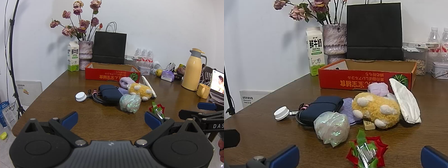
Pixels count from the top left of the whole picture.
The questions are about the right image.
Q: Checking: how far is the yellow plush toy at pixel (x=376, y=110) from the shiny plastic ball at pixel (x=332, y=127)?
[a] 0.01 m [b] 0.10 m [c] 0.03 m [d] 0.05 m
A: b
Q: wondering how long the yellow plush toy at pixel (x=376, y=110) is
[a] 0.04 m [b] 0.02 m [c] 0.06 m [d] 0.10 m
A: d
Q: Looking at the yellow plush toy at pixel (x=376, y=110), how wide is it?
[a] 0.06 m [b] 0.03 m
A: a
